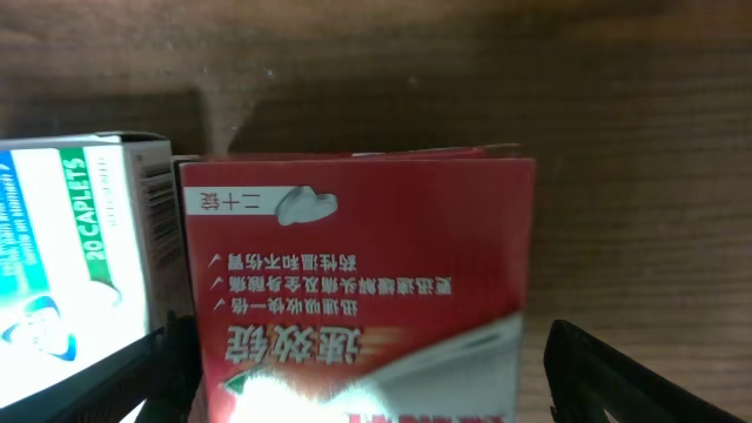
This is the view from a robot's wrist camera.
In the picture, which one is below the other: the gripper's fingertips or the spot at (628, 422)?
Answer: The spot at (628, 422) appears below the gripper's fingertips in the picture.
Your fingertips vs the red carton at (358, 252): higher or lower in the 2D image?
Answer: In the 2D image, the fingertips appear lower than the red carton at (358, 252).
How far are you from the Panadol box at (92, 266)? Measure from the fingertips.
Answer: It measures 67 millimeters.
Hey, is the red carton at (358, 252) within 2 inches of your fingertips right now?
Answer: Yes.
